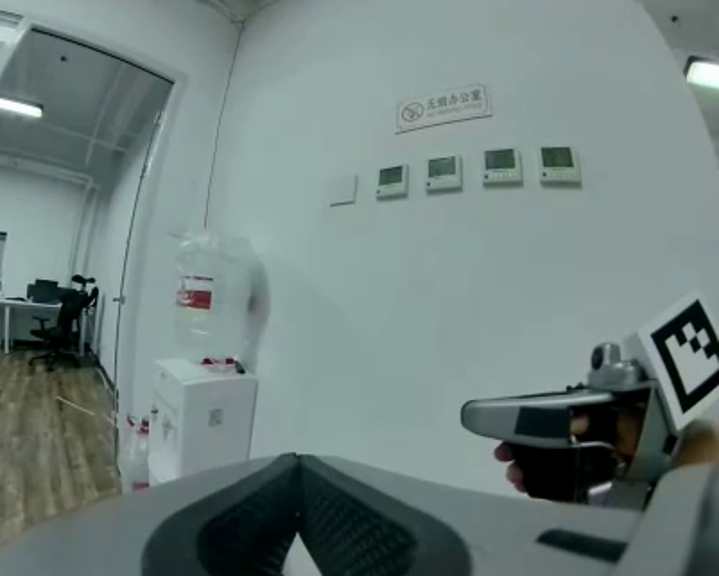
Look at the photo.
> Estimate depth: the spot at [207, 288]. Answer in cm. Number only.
73.7
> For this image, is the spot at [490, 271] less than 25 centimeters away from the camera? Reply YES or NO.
NO.
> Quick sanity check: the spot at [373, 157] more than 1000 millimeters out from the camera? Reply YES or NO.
NO.
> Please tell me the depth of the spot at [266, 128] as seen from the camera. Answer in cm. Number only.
106.8
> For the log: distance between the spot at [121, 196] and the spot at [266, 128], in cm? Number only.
286.8
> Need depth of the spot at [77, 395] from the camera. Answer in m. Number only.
1.537
